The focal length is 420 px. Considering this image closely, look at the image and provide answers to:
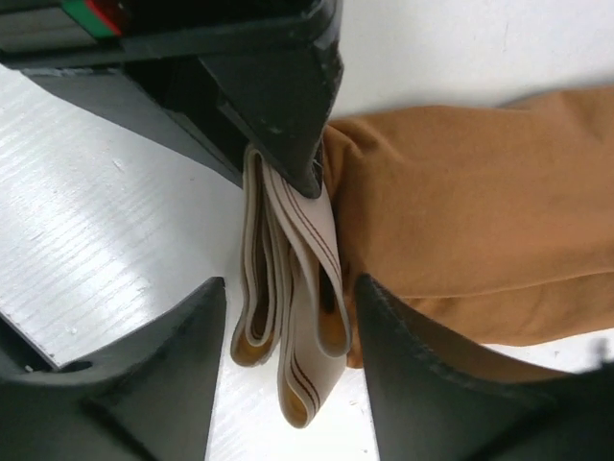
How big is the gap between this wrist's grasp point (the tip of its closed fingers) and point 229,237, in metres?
0.027

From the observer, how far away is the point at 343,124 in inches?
5.85

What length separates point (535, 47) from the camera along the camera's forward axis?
0.161 metres

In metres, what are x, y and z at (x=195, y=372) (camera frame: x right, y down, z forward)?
(-0.026, 0.032, 0.094)

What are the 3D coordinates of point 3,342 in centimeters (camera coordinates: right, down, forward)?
(-11.0, 4.0, 14.6)

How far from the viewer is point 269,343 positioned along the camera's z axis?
13.5 cm

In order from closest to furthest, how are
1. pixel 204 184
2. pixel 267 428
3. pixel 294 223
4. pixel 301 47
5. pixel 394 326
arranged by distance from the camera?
pixel 301 47, pixel 394 326, pixel 294 223, pixel 204 184, pixel 267 428

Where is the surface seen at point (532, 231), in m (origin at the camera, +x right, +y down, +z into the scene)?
(0.088, 0.000, 0.163)

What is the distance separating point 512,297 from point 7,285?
190 millimetres

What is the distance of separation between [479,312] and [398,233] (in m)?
0.051

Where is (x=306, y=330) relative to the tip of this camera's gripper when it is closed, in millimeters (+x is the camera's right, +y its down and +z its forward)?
(5, 15, -19)

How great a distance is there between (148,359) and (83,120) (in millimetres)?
93

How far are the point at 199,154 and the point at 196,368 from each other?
0.174 feet

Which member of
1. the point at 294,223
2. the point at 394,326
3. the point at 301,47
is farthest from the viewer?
the point at 294,223

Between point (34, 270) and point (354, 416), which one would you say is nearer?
point (34, 270)

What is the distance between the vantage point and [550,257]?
16.7cm

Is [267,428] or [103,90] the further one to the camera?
[267,428]

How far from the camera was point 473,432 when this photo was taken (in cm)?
5.4

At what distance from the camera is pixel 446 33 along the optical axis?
0.152 meters

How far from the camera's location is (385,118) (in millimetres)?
152

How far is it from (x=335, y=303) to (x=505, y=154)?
0.087 metres

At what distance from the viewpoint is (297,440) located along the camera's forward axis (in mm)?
183

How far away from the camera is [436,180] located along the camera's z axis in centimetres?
15.1

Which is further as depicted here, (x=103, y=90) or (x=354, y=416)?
(x=354, y=416)

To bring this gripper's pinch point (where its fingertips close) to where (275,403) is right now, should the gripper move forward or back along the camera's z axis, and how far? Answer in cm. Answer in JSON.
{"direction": "forward", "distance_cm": 2.6}

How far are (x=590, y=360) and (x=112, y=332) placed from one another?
22.5 centimetres

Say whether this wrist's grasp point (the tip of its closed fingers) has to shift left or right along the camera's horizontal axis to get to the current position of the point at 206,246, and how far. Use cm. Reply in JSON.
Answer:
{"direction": "left", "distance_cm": 3.1}
